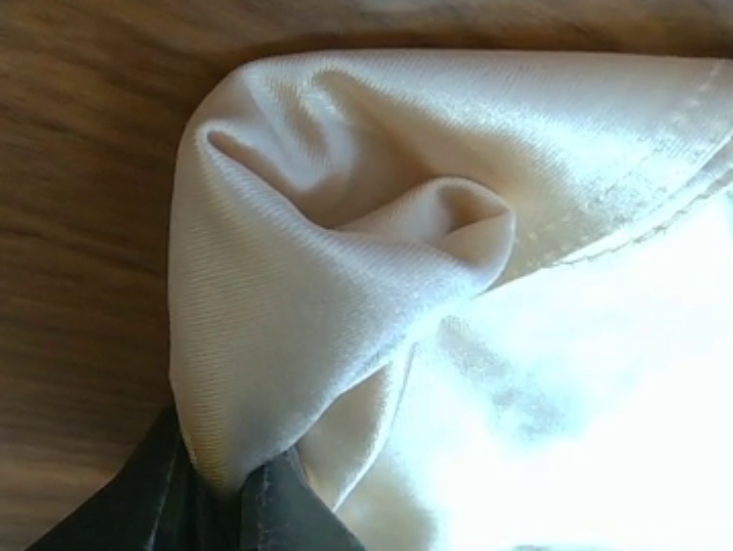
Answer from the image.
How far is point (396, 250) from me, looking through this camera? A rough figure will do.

12 cm

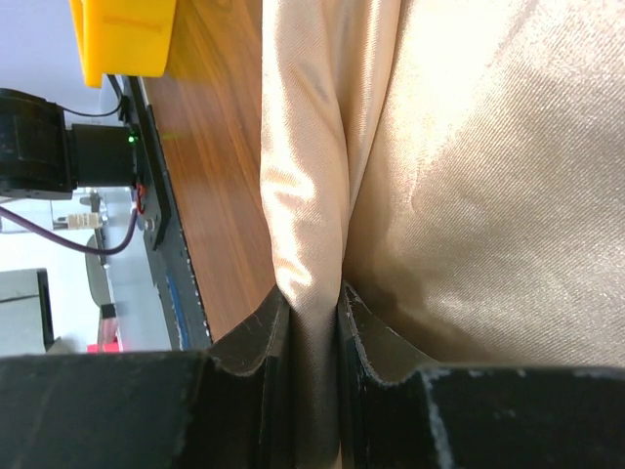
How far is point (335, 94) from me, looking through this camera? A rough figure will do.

12 cm

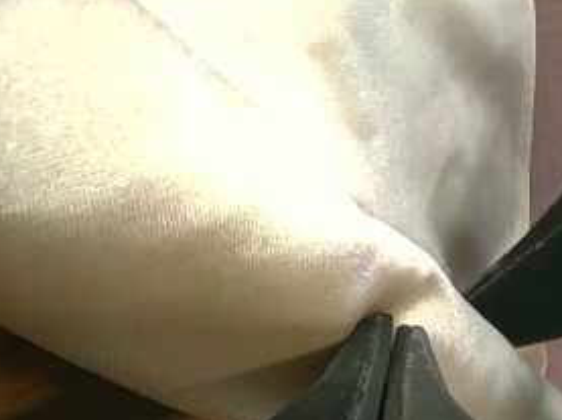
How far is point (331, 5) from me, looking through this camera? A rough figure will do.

17 cm

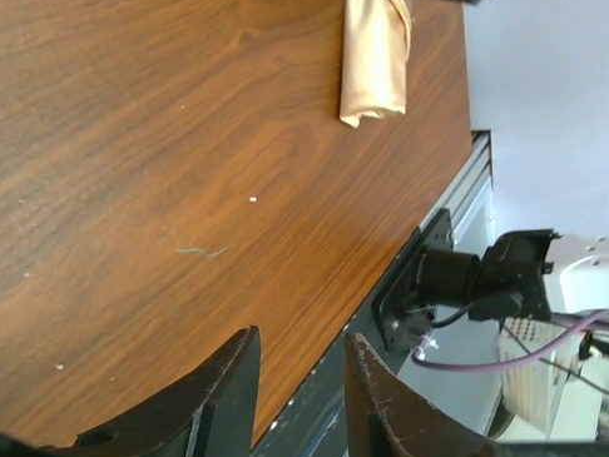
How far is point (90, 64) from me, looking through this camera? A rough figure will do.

23 cm

